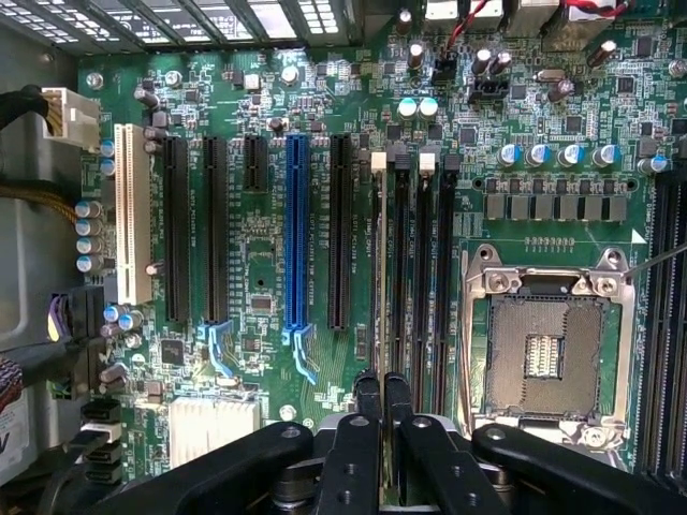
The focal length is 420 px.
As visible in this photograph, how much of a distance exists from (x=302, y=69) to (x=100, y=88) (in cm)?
10.3

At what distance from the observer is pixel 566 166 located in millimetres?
188

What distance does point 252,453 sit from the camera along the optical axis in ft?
0.299

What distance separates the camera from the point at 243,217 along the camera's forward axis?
0.681 feet

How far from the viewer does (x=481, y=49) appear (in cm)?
17.9

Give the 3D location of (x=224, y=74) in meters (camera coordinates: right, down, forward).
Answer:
(-0.057, -0.091, 0.202)

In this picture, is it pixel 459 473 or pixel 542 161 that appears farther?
pixel 542 161

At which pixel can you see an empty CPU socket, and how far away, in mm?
[542,348], 194 mm

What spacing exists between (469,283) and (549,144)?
72 millimetres

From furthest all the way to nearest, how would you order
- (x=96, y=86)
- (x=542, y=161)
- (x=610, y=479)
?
(x=96, y=86) > (x=542, y=161) > (x=610, y=479)

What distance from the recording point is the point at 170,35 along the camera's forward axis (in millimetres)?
191

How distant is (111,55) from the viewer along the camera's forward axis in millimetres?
208

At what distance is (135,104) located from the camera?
209 millimetres

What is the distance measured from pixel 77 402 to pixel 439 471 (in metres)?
0.215

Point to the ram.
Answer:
(378,268)

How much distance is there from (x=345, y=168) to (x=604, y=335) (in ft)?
0.462

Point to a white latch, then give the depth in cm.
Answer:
(378, 161), 18.0 cm

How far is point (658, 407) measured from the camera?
0.190m

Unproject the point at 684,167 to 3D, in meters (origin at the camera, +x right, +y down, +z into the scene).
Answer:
(0.142, -0.039, 0.173)
